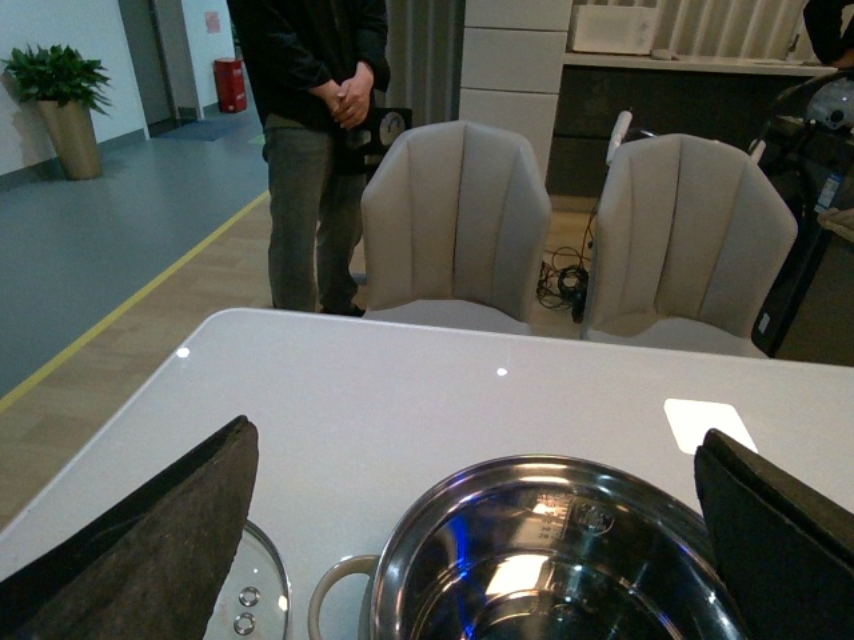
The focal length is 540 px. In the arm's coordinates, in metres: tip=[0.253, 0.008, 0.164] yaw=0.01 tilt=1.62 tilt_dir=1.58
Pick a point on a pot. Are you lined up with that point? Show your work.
Pot: pixel (561, 470)
Spot straight below the gripper: below the image
Error right in the image ≈ 0.097 m
Error up in the image ≈ 0.215 m
Image right, in the arm's axes = (cos(yaw), sin(yaw)) = (cos(0.01), sin(0.01)) = (1.000, 0.010)
Image up, in the arm's axes = (-sin(yaw), cos(yaw)) = (-0.010, 1.000)
Move = error right × image right + error up × image up = 0.097 × (1.000, 0.010) + 0.215 × (-0.010, 1.000) = (0.095, 0.216) m
Goal = tip + move = (0.253, 0.008) + (0.095, 0.216) = (0.348, 0.224) m
Distance to move = √(0.095² + 0.216²) = 0.236 m
Lined up (within 0.02 m)? 0.236 ≥ 0.02, so no
